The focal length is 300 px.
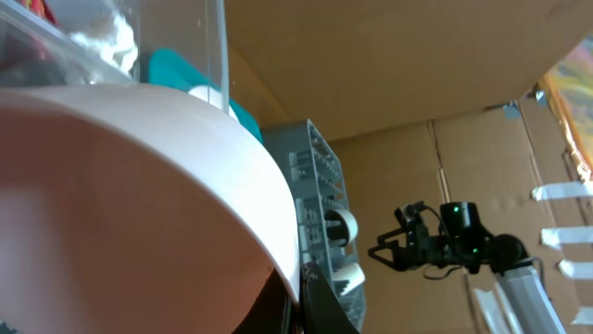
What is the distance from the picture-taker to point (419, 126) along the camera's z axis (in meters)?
1.191

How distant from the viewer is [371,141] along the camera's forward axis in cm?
122.8

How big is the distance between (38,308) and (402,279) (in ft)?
3.730

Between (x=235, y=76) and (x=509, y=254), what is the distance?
60.2 cm

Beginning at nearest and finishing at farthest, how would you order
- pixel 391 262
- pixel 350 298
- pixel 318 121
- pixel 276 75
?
pixel 391 262
pixel 276 75
pixel 350 298
pixel 318 121

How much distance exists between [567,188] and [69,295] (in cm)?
135.7

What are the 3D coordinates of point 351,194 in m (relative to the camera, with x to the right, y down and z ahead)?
(0.216, 0.105, 1.206)

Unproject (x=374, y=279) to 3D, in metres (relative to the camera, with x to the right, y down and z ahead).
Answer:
(0.284, 0.410, 1.104)

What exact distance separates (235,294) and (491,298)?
3.902ft

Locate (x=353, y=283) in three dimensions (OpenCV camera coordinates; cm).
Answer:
(15.6, 32.1, 83.7)

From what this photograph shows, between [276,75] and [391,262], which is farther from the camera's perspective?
[276,75]

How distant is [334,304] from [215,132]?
5.4cm

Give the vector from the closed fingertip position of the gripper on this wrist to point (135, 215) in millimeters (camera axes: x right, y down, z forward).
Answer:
(-66, -14, 28)

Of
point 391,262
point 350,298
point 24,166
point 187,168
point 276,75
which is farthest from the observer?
point 350,298

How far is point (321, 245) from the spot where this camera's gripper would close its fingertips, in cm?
49.5

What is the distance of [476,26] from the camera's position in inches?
25.25

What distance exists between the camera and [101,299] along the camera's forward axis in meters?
0.123

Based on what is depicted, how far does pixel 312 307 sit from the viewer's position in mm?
64

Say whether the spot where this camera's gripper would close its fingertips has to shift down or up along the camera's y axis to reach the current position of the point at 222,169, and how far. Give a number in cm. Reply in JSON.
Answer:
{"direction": "up", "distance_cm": 3.3}

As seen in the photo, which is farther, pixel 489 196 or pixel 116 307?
pixel 489 196

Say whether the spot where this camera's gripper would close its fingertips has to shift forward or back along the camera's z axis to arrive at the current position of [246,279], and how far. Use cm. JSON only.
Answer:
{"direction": "forward", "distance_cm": 2.0}

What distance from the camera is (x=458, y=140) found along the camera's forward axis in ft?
3.758

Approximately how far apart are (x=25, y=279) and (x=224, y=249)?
73 mm

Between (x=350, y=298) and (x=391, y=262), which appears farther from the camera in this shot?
(x=350, y=298)

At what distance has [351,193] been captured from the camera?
3.960ft

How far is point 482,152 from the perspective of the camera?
111.6 cm

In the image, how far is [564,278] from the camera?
976 millimetres
